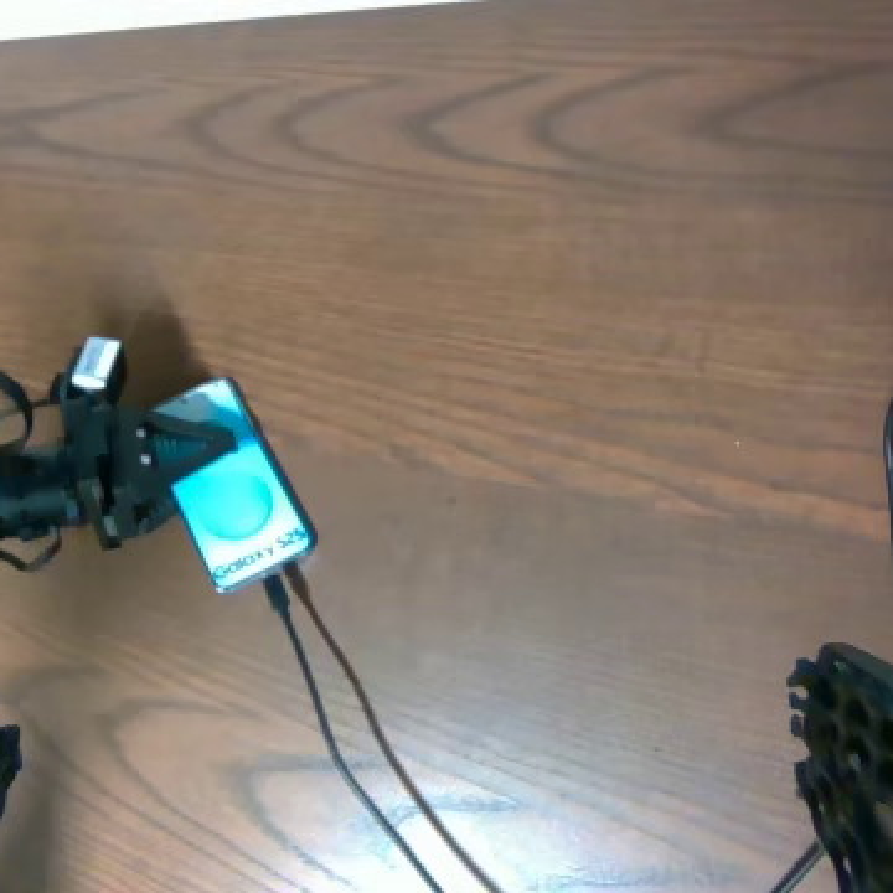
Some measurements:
From the look of it, the phone near (246, 522) is 52.5 cm from the camera.
The sideways correction needed to align the end effector with the phone near (246, 522) is 8.3 cm to the left.
